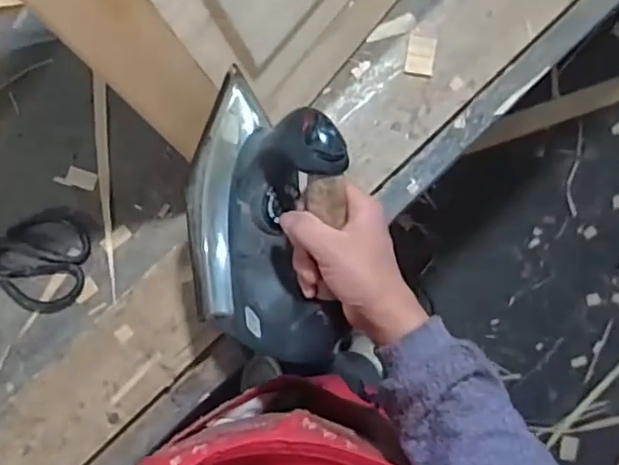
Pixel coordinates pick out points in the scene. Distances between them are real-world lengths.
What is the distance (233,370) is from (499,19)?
0.48 m

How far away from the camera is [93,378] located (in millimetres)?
619

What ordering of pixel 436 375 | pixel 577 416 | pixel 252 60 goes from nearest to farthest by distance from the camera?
pixel 436 375
pixel 252 60
pixel 577 416

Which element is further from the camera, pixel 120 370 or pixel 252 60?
pixel 120 370

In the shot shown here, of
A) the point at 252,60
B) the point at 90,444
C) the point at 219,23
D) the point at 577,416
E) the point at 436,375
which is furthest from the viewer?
the point at 577,416

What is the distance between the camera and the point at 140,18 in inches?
17.08

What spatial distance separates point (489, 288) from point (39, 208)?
1.19 metres

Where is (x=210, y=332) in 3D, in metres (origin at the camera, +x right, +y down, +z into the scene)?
(-0.104, 0.106, 0.628)

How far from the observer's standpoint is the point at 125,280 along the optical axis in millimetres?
651

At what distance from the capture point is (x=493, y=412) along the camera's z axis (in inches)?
16.56

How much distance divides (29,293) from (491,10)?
60.0 cm

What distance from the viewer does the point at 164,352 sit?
622mm

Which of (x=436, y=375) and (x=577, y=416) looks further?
(x=577, y=416)

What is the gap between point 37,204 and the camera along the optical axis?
25.93 inches

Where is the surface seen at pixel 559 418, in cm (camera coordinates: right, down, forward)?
(62.9, 46.7, 150.3)

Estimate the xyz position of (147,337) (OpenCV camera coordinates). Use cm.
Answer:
(-16.9, 11.0, 62.2)

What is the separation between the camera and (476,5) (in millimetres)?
672

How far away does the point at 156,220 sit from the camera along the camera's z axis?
0.66 meters

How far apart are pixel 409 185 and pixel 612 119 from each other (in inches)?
47.64

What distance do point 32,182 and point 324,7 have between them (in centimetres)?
37.0

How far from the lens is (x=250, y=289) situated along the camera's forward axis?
51.2cm

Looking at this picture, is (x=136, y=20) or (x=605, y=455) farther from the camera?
(x=605, y=455)

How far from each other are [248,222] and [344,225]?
9.0 cm
